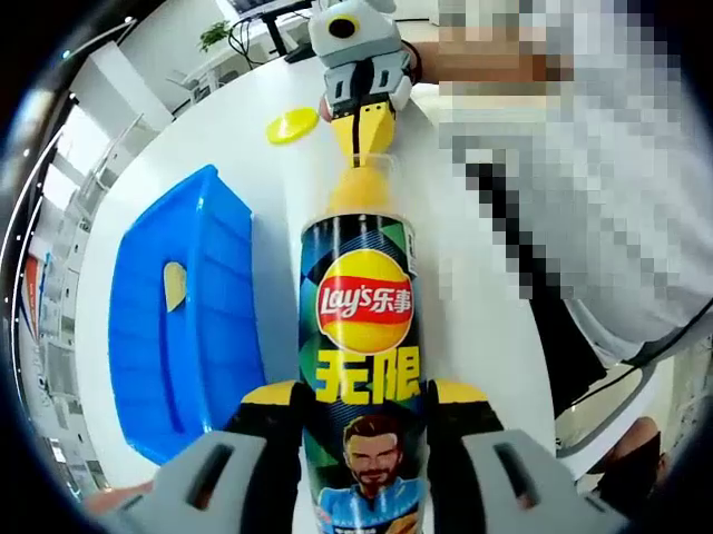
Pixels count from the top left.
Can you tell me whether point (322, 471) or the white table near (490, 323) is closer to the camera? Tell me briefly.
Answer:
Point (322, 471) is in front.
Is point (428, 332) or is point (427, 110) the farther one from the camera? Tell me briefly.
Answer:
That's point (427, 110).
Which has the lower depth value, point (272, 125) or point (529, 364)? Tell me briefly.
Answer:
Point (529, 364) sits closer.
Of point (476, 270) and point (191, 346), which is a longer way from the camera? Tell me briefly.
Answer:
The farther one is point (476, 270).
What's the length of the vector from point (322, 471) to the white table near (490, 323)? Tell me briefly.
Answer:
Just about 13.7 centimeters.
